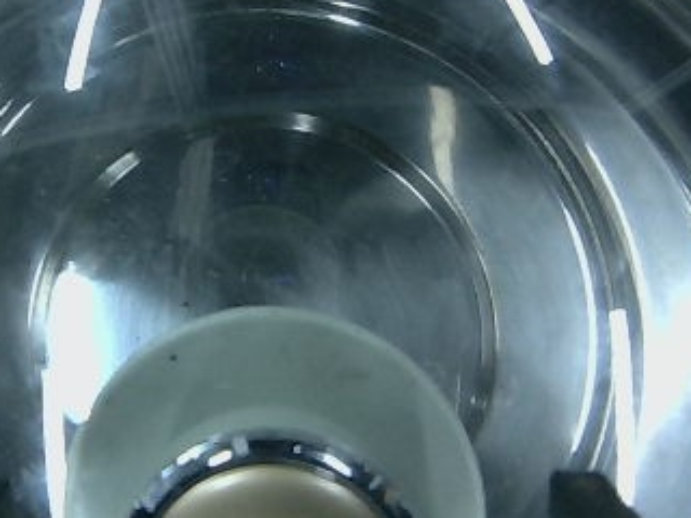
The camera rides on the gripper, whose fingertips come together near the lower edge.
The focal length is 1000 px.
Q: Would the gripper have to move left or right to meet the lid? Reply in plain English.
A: My answer: right.
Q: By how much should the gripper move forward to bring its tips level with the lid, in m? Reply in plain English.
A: 0.096 meters or so.
